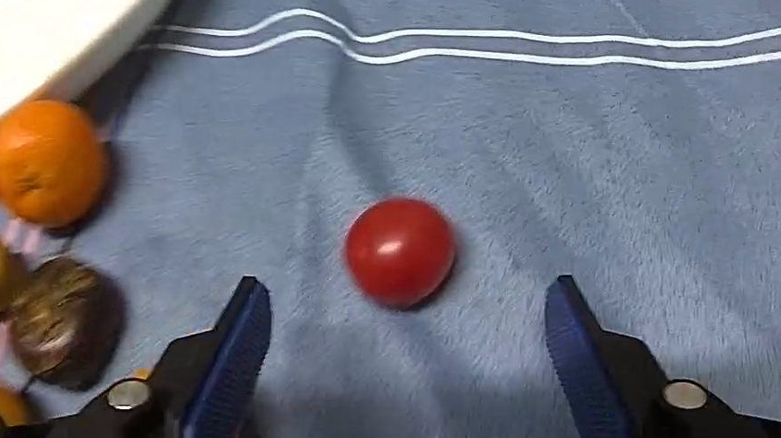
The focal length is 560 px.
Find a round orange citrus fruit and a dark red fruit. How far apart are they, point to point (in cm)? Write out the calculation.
Round orange citrus fruit: pixel (44, 153), depth ≈ 15.4 cm
Dark red fruit: pixel (398, 241), depth ≈ 13.9 cm
Gap in the image plane ≈ 11.9 cm
Depth gap = 15.4 − 13.9 = 1.5 cm
Distance = √(gap in the image plane² + depth gap²) = √(11.9² + 1.5²) = 12.0 cm
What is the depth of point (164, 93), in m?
0.214
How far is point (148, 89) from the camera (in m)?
0.217
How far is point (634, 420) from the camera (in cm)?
7.0
